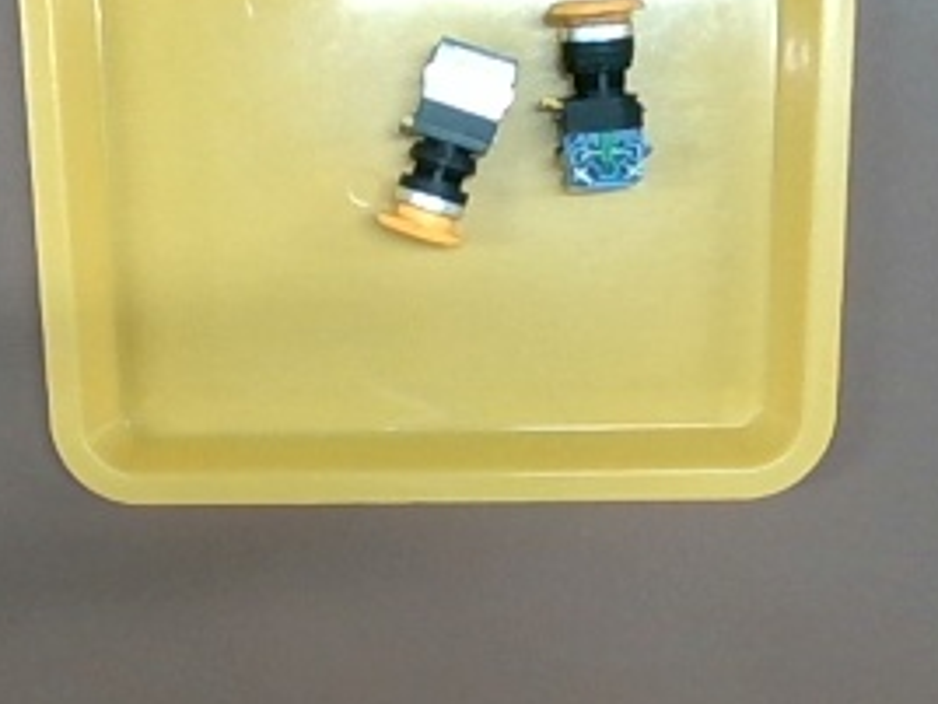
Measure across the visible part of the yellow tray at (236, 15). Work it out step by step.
Real size ≈ 33.0 cm
Opposite edges: (37, 183), (846, 167)
Apparent size = √((846 - 37)² + (183 - 167)²) = 809 px
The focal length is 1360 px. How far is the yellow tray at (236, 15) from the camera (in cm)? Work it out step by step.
Depth = focal length · real size / apparent size = 1360 · 33.0 / 809 = 55.5 cm
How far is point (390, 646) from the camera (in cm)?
62.1
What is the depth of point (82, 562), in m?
0.621
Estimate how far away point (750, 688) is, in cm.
61.6
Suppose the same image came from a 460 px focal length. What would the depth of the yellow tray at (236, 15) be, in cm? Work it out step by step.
Depth = focal length · real size / apparent size = 460 · 33.0 / 809 = 18.8 cm
